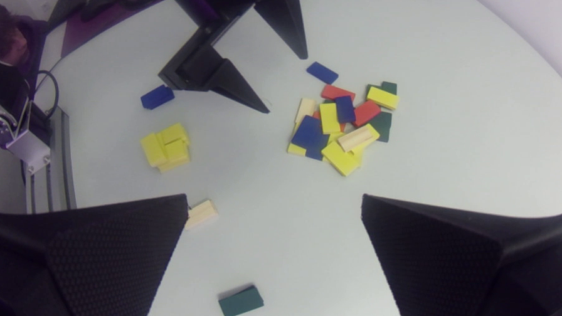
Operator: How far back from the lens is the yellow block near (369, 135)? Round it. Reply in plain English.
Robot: Its depth is about 33 cm.
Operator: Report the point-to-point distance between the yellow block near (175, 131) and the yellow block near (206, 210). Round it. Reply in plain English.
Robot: They're about 11 cm apart.
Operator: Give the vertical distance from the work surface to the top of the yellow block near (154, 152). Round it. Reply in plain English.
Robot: It reaches 4 cm.
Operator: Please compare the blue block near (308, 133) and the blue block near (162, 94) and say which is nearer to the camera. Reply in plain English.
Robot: The blue block near (308, 133) is nearer the lens.
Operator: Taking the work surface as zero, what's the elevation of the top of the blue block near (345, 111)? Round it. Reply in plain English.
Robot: Its top is 2 cm up.
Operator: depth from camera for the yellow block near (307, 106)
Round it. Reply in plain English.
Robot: Somewhere near 37 cm.
